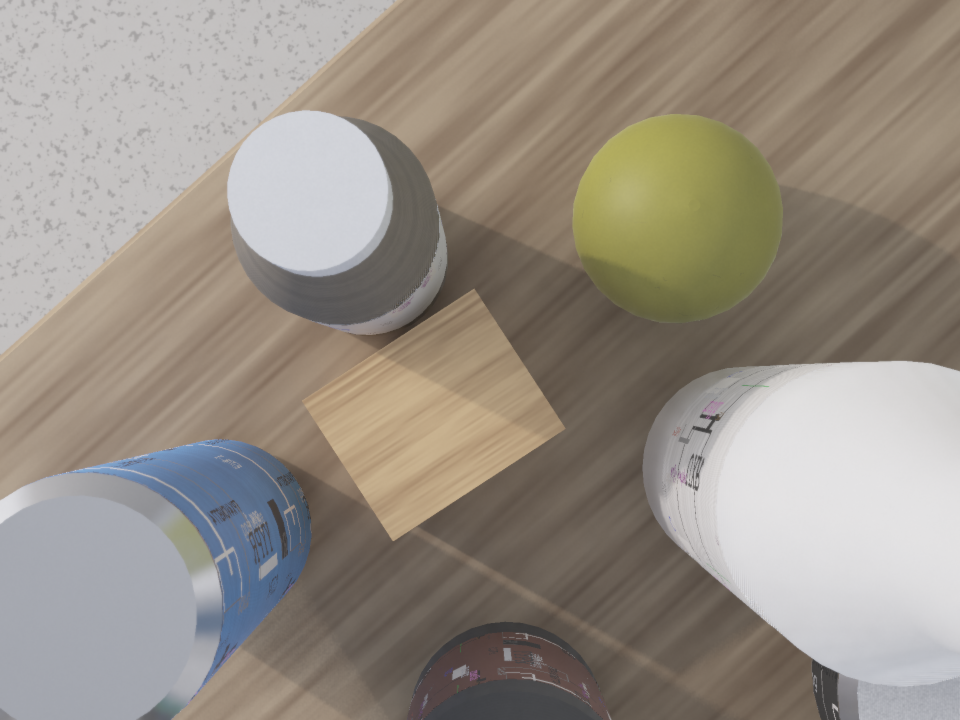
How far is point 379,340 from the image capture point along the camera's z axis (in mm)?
368

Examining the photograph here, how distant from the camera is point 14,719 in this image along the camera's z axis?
0.767ft

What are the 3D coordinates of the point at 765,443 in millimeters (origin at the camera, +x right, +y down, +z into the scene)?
(52, 15, 229)

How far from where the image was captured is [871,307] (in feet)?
1.209

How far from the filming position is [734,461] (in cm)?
24.4

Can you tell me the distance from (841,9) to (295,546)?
22.2cm

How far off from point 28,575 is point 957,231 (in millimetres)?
275

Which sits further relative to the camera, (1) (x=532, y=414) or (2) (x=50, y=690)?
(1) (x=532, y=414)

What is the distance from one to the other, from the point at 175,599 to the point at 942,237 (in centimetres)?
25.0

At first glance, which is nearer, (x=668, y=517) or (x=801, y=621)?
(x=801, y=621)

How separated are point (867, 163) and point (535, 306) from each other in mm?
107

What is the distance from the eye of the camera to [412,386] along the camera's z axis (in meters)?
0.319

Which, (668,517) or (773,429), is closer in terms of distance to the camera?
(773,429)

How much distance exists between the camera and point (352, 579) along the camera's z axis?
0.368 meters

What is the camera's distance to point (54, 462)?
0.368m

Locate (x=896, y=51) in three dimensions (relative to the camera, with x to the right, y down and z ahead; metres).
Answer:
(0.123, -0.091, 0.370)

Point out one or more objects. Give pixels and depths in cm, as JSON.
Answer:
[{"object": "block", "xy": [433, 414], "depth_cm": 31.9}, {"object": "bottle", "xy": [337, 223], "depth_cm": 23.2}]

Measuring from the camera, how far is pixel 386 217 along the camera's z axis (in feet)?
0.778
